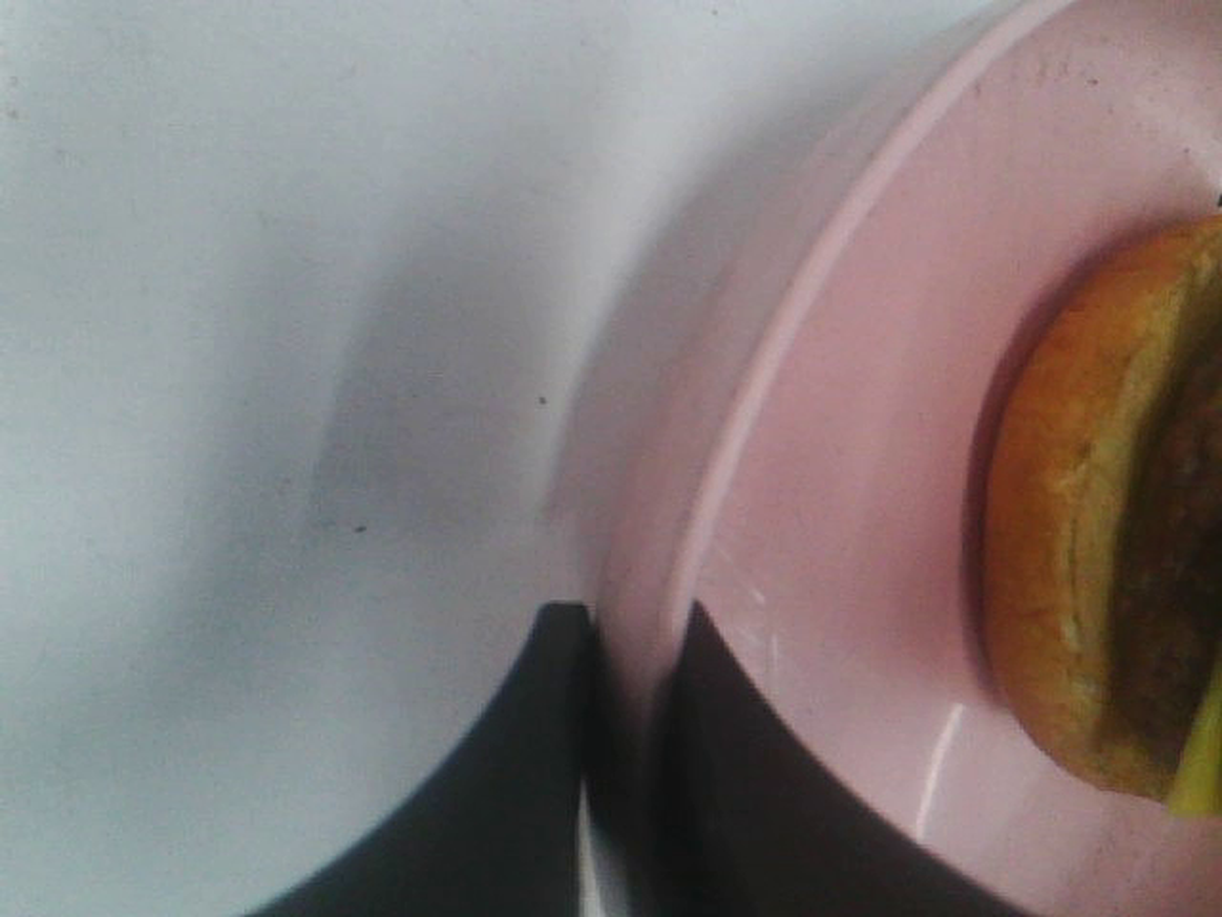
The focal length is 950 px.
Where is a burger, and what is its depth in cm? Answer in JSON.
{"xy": [1108, 535], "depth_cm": 14.5}
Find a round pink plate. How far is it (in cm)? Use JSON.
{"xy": [821, 574], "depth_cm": 14.4}
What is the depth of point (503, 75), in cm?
14.5
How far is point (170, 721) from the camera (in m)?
0.128
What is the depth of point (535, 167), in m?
0.149
